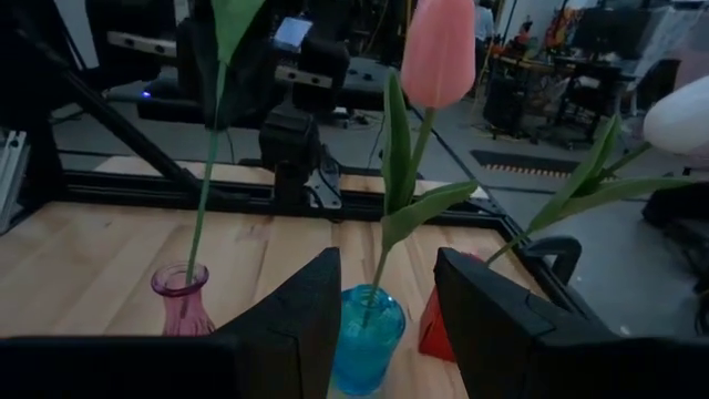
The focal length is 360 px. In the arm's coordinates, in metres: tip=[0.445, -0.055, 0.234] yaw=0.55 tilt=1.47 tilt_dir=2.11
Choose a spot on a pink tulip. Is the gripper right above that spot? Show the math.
Pink tulip: pixel (440, 50)
Going straight down, the gripper lands: below the picture
Error right in the picture ≈ 0.012 m
Error up in the picture ≈ 0.046 m
Picture right, in the arm's axes = (cos(yaw), sin(yaw)) = (cos(0.55), sin(0.55)) = (0.853, 0.523)
Picture up, in the arm's axes = (-sin(yaw), cos(yaw)) = (-0.523, 0.853)
Move = error right × picture right + error up × picture up = 0.012 × (0.853, 0.523) + 0.046 × (-0.523, 0.853) = (-0.014, 0.046) m
New position = tip + move = (0.445, -0.055) + (-0.014, 0.046) = (0.431, -0.009) m
Distance to move = √((-0.014)² + 0.046²) = 0.048 m
Lined up (within 0.02 m)? 0.048 ≥ 0.02, so no
